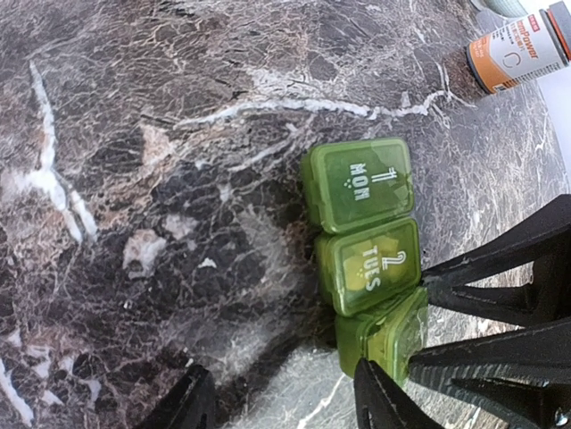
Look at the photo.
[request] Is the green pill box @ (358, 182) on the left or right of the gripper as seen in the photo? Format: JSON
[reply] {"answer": "right"}
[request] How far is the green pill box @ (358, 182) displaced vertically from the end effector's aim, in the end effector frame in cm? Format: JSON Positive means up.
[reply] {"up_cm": 5.5}
